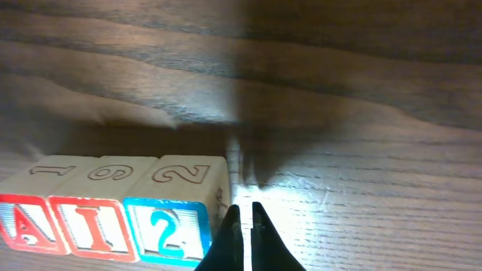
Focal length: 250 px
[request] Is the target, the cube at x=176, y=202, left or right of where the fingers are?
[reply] Left for the cube at x=176, y=202.
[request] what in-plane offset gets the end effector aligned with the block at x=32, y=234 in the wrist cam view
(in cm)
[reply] Adjust 8 centimetres left and 0 centimetres down.
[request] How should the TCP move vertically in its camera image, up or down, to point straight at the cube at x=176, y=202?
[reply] Up.
